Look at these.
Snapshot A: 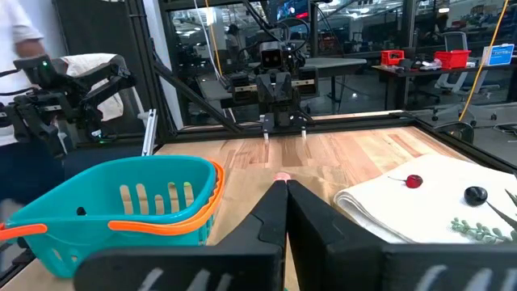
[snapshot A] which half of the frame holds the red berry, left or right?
right
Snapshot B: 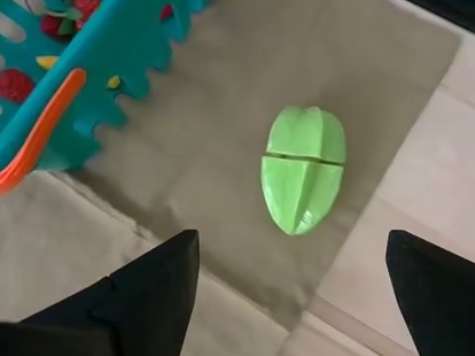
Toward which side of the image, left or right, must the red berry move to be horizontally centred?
right
